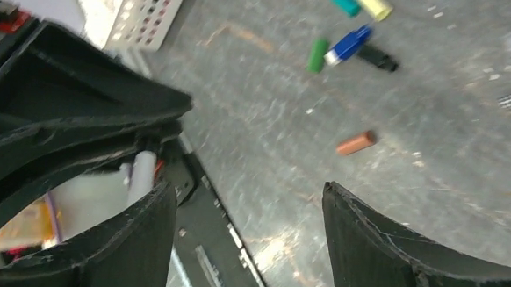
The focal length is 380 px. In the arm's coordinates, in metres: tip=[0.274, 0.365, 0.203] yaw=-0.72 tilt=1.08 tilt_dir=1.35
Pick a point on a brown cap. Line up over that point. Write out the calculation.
Brown cap: pixel (357, 143)
Where the gripper would land: (415, 168)
Gap right in the image ≈ -0.043 m
Gap up in the image ≈ 0.019 m
Image right, in the arm's axes = (cos(yaw), sin(yaw)) = (cos(-0.72), sin(-0.72)) = (0.752, -0.659)
Image up, in the arm's axes = (-sin(yaw), cos(yaw)) = (0.659, 0.752)
Move = gap right × image right + gap up × image up = -0.043 × (0.752, -0.659) + 0.019 × (0.659, 0.752) = (-0.020, 0.043) m
Target = tip + move = (0.274, 0.365) + (-0.020, 0.043) = (0.254, 0.408) m
Distance to move = √((-0.020)² + 0.043²) = 0.047 m
Lined up already (within 0.02 m)? 0.047 ≥ 0.02, so no
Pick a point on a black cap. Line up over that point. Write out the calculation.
Black cap: pixel (370, 53)
Where the gripper would land: (415, 168)
Gap right in the image ≈ -0.032 m
Gap up in the image ≈ 0.092 m
Image right, in the arm's axes = (cos(yaw), sin(yaw)) = (cos(-0.72), sin(-0.72)) = (0.752, -0.659)
Image up, in the arm's axes = (-sin(yaw), cos(yaw)) = (0.659, 0.752)
Move = gap right × image right + gap up × image up = -0.032 × (0.752, -0.659) + 0.092 × (0.659, 0.752) = (0.037, 0.090) m
Target = tip + move = (0.274, 0.365) + (0.037, 0.090) = (0.311, 0.455) m
Distance to move = √(0.037² + 0.090²) = 0.097 m
Lined up already (within 0.02 m)? 0.097 ≥ 0.02, so no
